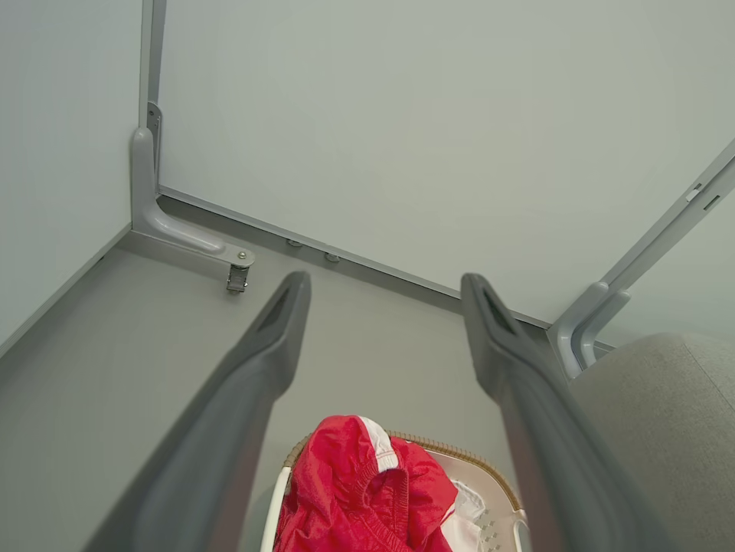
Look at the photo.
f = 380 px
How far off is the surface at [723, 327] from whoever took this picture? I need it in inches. I'd estimate 35.0 inches.
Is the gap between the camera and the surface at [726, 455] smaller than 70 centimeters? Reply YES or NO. YES
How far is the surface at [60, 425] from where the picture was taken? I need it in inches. It's roughly 19.0 inches from the lens.
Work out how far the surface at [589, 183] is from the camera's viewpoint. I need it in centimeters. About 71.9 centimeters from the camera.
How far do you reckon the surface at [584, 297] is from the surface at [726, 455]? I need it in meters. About 0.486 meters apart.
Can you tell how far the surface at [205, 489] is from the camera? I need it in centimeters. The surface at [205, 489] sits about 5.7 centimeters away.
